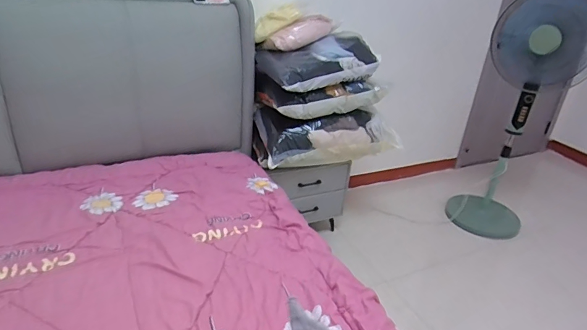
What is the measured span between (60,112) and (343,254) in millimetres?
1426

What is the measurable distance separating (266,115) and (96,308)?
1045mm

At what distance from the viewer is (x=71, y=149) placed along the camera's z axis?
1.599 m

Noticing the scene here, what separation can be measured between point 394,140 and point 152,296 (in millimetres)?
1314

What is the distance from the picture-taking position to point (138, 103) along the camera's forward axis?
5.550 feet

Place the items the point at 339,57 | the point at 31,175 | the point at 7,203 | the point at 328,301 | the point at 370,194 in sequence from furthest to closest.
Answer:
the point at 370,194, the point at 339,57, the point at 31,175, the point at 7,203, the point at 328,301

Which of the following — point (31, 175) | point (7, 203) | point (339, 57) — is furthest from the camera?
point (339, 57)

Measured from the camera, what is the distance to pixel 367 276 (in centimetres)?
205.4

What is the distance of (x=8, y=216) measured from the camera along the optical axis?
1.309m

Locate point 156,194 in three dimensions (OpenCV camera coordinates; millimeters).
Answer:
(-497, 108, 1499)

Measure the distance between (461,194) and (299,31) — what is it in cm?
138.4

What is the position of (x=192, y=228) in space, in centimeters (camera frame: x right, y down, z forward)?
(-33.4, 21.0, 137.2)

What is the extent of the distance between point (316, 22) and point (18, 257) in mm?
1349

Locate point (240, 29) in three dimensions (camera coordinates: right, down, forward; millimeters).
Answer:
(-220, -564, 1723)

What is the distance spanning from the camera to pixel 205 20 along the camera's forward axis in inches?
66.52

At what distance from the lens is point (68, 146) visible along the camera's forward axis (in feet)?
5.221

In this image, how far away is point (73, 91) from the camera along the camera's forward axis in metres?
1.569

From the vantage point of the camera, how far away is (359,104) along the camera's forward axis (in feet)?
6.120

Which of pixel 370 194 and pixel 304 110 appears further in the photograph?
pixel 370 194

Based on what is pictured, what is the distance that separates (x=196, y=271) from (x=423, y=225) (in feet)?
5.023

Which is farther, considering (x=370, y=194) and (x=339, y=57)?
(x=370, y=194)

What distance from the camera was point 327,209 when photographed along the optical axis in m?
2.099

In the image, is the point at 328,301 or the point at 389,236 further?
the point at 389,236
